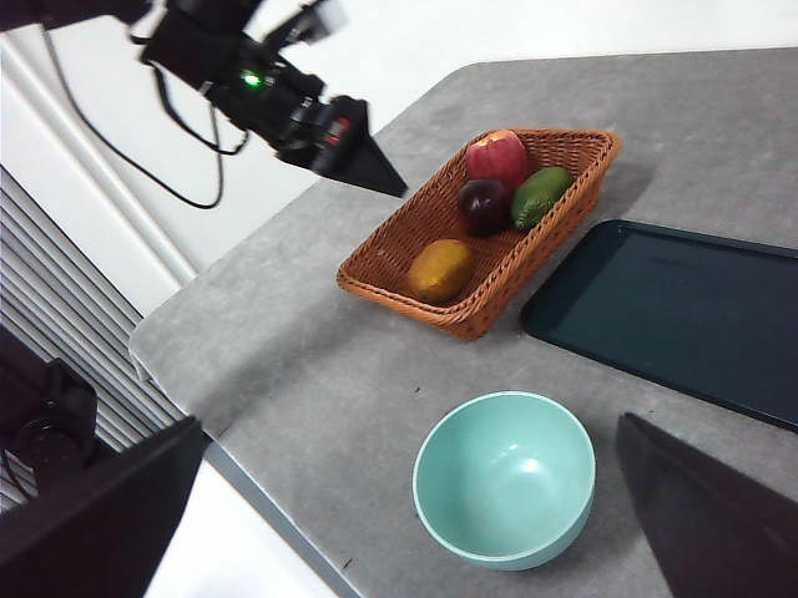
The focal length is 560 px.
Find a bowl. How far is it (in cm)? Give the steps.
Pixel: (505, 467)
Edge pixels: (503, 391), (503, 569)
Span in pixels = 569 - 391 = 178 px
True span ≈ 11.8 cm
Distance from the camera = focal length · true span / span in pixels = 560 · 11.8 / 178 = 37.1 cm
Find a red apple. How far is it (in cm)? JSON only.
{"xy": [496, 156], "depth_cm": 62.4}
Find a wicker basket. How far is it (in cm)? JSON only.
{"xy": [486, 289], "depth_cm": 48.7}
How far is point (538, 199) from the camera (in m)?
0.568
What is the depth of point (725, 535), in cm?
8.7
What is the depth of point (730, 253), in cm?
49.0
